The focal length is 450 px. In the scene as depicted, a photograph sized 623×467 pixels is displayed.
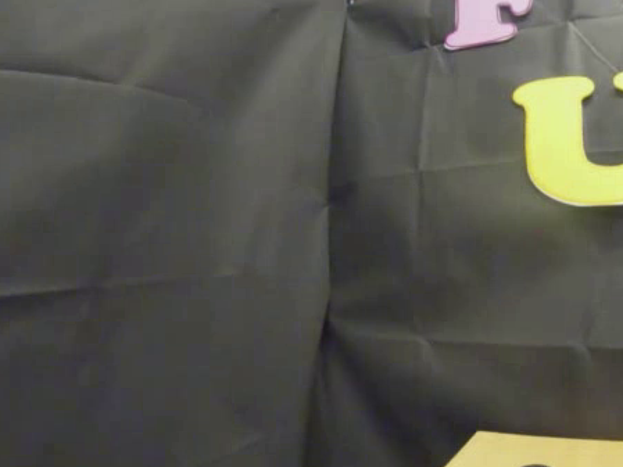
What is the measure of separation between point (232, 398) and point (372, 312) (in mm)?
395

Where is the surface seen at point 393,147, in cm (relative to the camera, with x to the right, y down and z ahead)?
(19.0, -24.5, 108.6)

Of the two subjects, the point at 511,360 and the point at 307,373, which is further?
the point at 307,373

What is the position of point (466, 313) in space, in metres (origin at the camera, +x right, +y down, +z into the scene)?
(0.315, 0.186, 0.849)

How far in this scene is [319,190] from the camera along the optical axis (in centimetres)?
117.3

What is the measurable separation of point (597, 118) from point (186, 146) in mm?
851

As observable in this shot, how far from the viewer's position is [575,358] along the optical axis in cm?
66.5

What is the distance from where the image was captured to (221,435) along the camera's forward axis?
806 mm

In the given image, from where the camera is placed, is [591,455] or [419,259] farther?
[419,259]

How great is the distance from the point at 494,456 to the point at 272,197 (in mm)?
787

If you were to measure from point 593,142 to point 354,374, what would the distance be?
2.686 ft

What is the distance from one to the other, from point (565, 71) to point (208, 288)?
36.81 inches

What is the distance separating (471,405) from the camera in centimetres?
80.5

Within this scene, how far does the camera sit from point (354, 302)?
3.476 ft

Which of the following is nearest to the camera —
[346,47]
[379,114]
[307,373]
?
[307,373]

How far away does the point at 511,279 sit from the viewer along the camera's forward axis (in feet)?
2.609

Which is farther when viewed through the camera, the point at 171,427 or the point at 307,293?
the point at 307,293

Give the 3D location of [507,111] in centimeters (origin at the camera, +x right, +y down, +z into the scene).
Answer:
(41.0, -33.1, 90.8)

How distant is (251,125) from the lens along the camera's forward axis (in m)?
1.047

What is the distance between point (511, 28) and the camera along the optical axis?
989 mm

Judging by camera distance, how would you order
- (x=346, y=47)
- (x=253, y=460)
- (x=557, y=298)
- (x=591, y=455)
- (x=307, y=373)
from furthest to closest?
(x=346, y=47) > (x=307, y=373) > (x=253, y=460) > (x=557, y=298) > (x=591, y=455)

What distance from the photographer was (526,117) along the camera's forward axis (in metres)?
0.868

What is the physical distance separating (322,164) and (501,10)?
0.693 metres
